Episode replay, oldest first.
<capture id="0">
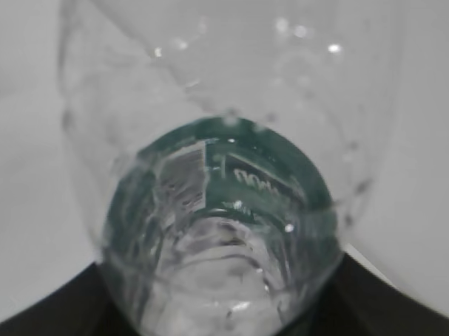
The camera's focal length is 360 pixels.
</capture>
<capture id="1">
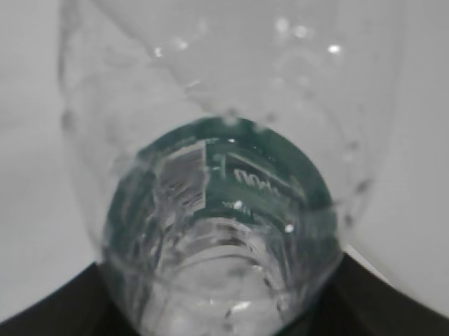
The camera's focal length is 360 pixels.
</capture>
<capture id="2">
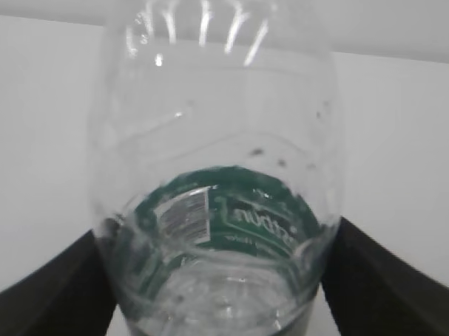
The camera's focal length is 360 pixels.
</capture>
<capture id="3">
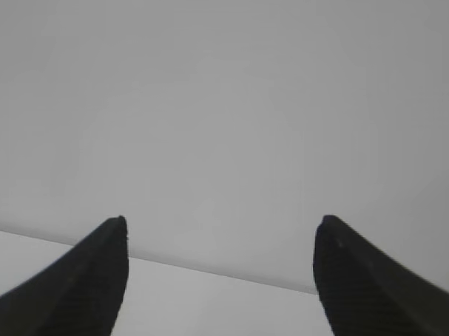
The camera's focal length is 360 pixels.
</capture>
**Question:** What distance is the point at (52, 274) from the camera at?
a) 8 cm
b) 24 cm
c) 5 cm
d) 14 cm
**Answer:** a

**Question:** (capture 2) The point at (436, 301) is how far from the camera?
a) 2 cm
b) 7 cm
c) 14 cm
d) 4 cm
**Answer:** b

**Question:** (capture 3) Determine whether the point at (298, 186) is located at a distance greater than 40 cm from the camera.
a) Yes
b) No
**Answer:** a

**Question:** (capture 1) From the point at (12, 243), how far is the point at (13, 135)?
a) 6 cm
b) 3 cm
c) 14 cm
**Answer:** c

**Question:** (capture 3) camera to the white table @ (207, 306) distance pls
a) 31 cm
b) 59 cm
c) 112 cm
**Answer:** b

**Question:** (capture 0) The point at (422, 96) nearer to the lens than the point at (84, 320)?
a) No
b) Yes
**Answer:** a

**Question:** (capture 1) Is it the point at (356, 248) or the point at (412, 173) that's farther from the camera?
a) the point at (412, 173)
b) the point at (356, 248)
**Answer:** b

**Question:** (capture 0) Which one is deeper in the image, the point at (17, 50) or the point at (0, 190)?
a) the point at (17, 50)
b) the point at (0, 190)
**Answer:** a

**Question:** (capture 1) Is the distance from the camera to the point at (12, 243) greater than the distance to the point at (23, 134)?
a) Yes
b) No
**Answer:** b

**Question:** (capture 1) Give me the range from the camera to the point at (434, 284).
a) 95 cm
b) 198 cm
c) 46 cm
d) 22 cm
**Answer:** c

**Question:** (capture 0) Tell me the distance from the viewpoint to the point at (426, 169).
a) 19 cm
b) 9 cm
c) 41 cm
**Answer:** c

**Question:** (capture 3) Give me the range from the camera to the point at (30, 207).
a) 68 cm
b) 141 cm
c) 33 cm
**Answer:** a

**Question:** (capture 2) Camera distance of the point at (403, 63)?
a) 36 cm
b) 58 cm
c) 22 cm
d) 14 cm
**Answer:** a

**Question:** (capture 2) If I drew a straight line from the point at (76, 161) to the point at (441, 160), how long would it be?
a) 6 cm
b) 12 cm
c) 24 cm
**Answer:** c

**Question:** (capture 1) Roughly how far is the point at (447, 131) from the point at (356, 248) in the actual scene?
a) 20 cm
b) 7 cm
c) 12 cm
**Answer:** a

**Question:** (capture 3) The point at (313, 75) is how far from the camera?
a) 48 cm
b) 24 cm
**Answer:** a

